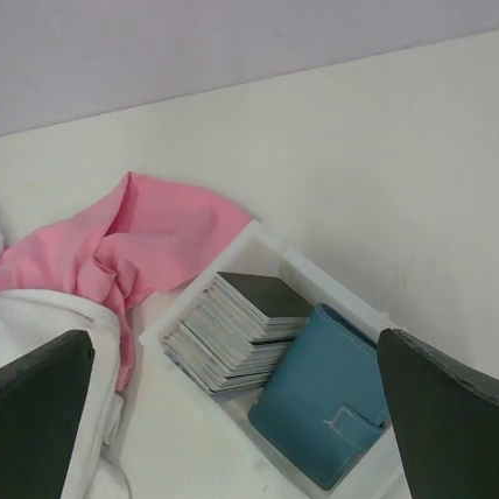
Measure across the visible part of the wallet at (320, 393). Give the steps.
True size ≈ 7.9 cm
Endpoints: (280, 361), (377, 438)
Apparent size = √((377 - 280)² + (438 - 361)²) = 124 px
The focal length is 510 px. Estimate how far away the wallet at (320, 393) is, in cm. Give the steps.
Distance from the camera = focal length · true size / apparent size = 510 · 7.9 / 124 = 32.5 cm
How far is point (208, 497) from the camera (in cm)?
37.2
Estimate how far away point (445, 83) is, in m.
0.455
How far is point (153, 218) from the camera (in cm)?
48.9
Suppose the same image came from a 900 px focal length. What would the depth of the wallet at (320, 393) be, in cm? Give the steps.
Distance from the camera = focal length · true size / apparent size = 900 · 7.9 / 124 = 57.3 cm
